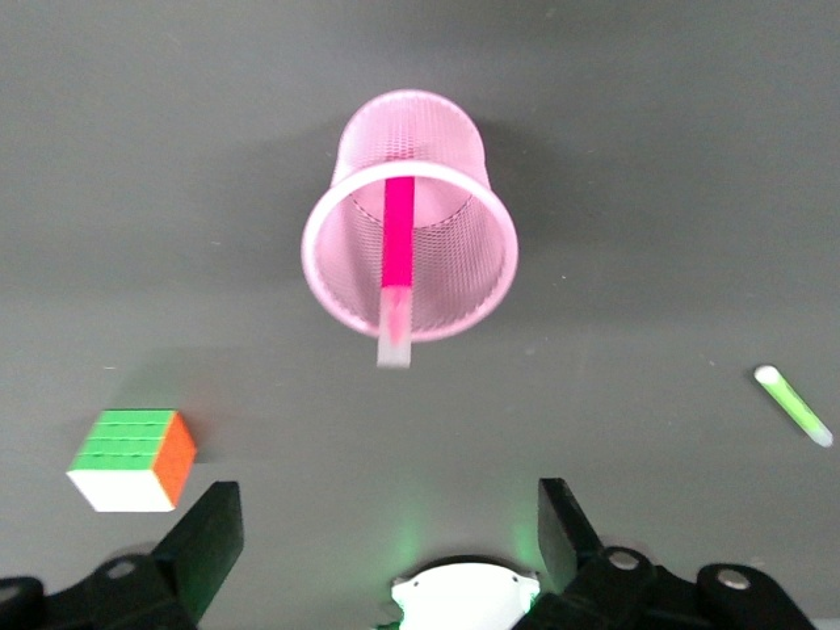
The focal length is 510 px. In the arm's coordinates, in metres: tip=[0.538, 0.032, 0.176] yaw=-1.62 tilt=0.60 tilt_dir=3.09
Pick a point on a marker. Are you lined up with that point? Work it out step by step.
Marker: at (398, 244)
Spot straight below the gripper: (399, 345)
Gap right in the image ≈ 0.000 m
Gap up in the image ≈ 0.034 m
Image right, in the arm's axes = (cos(yaw), sin(yaw)) = (cos(-1.62), sin(-1.62)) = (-0.049, -0.999)
Image up, in the arm's axes = (-sin(yaw), cos(yaw)) = (0.999, -0.049)
Move = gap right × image right + gap up × image up = 0.000 × (-0.049, -0.999) + 0.034 × (0.999, -0.049) = (0.034, -0.002) m
New position = tip + move = (0.538, 0.032) + (0.034, -0.002) = (0.572, 0.030) m
Length of the move = √(0.034² + (-0.002)²) = 0.034 m
Lined up (within 0.02 m)? 0.034 ≥ 0.02, so no
